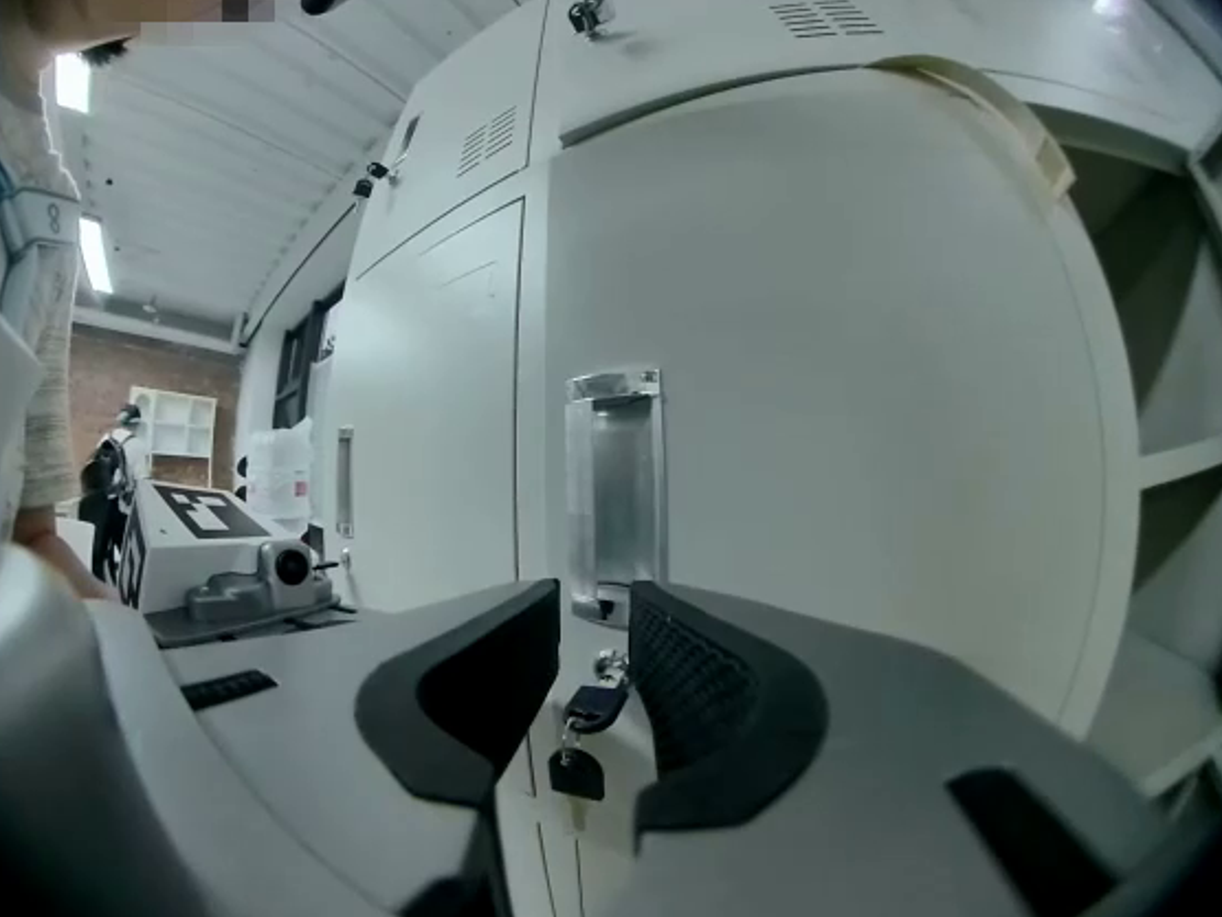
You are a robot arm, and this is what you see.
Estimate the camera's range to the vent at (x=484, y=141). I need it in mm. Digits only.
242
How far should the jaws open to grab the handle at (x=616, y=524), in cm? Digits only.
4.2
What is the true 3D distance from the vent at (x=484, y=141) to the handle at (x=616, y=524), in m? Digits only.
0.328
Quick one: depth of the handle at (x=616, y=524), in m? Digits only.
0.135
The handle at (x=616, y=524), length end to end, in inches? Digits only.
4.4
